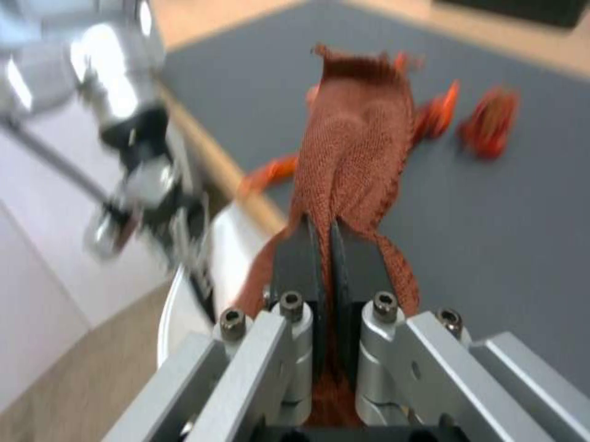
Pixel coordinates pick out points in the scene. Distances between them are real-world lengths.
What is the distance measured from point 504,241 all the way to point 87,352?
1230mm

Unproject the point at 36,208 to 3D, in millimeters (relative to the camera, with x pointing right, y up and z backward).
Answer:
(-716, 28, -823)

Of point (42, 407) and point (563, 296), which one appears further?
point (42, 407)

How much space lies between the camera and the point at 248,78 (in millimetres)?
384

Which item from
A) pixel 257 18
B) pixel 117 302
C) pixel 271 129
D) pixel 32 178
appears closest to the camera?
pixel 271 129

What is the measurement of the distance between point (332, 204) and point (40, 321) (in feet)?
3.776

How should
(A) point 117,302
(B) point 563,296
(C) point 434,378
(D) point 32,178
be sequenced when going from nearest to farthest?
(C) point 434,378 < (B) point 563,296 < (D) point 32,178 < (A) point 117,302

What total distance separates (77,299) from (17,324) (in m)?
0.148

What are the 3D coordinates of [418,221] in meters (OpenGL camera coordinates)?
(0.096, 0.000, -0.231)

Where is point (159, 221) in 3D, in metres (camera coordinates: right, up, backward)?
(-0.133, 0.001, -0.294)

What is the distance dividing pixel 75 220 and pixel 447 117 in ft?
3.372

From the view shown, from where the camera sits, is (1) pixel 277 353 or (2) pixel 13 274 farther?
(2) pixel 13 274

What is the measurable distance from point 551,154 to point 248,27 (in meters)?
0.431

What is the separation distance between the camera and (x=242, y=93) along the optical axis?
36.1 centimetres

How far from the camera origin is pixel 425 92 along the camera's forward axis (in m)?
0.347

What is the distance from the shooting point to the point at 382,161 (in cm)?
13.7

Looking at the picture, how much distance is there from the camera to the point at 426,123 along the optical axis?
0.944ft

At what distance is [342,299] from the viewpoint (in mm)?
96

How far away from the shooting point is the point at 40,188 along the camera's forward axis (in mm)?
813

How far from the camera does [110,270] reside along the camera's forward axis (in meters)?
1.050

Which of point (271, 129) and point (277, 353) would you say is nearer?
point (277, 353)

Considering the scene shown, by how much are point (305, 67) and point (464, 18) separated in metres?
0.295

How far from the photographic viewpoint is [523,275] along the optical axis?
0.199 meters
